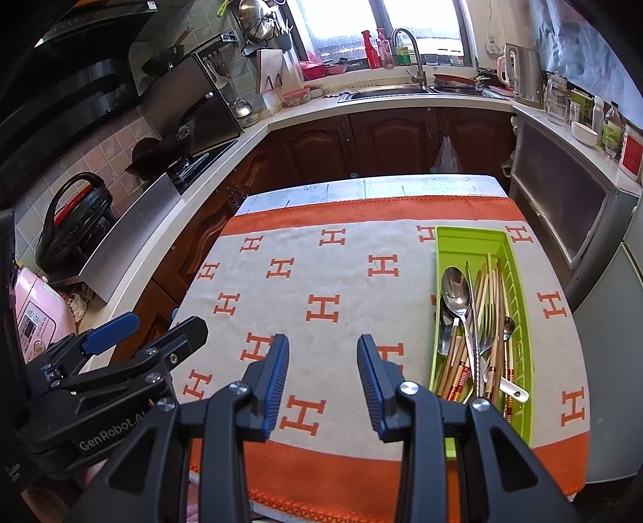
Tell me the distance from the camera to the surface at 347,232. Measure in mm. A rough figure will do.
approx. 441 mm
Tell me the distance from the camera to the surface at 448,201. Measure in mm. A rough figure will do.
approx. 428 mm
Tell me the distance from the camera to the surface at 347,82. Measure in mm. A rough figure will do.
approx. 1109 mm
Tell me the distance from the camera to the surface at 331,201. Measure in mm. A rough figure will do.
approx. 525 mm
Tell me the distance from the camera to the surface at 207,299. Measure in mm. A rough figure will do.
approx. 424 mm
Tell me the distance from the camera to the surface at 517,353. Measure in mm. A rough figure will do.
approx. 209 mm
